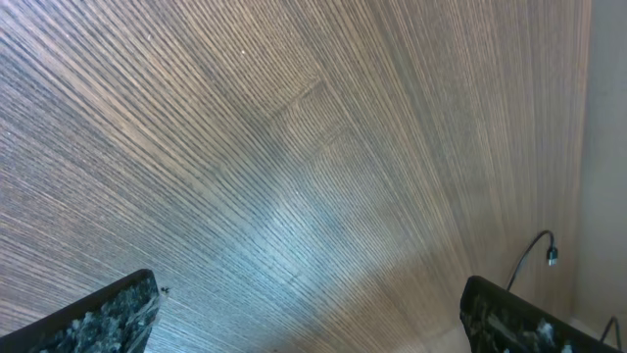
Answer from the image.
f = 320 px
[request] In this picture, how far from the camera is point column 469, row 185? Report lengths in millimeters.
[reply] approx. 304 mm
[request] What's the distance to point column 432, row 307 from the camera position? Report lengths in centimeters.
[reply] approx. 35.8 cm
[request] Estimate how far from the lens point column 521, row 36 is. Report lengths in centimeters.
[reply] approx. 26.3 cm
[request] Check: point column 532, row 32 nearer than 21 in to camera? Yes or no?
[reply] yes
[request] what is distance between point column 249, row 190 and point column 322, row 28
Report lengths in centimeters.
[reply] approx. 9.8 cm
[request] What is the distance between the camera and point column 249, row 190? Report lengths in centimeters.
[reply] approx. 18.3 cm
